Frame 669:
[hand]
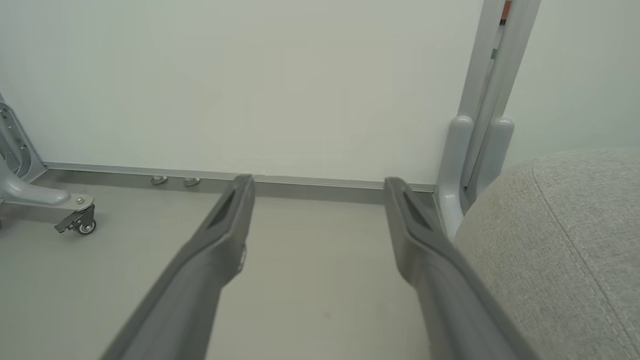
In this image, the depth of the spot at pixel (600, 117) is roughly 52cm.
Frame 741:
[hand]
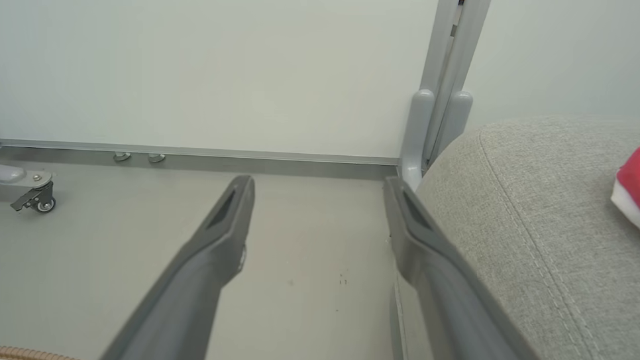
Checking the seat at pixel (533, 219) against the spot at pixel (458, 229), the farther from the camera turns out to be the spot at pixel (458, 229).
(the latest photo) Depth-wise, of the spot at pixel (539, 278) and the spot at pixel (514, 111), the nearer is the spot at pixel (539, 278).
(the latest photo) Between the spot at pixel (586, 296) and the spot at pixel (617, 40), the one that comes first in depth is the spot at pixel (586, 296).
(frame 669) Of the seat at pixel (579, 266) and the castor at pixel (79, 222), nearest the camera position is the seat.
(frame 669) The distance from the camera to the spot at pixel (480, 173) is 58cm.
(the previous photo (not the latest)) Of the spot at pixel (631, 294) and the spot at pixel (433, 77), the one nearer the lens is the spot at pixel (631, 294).
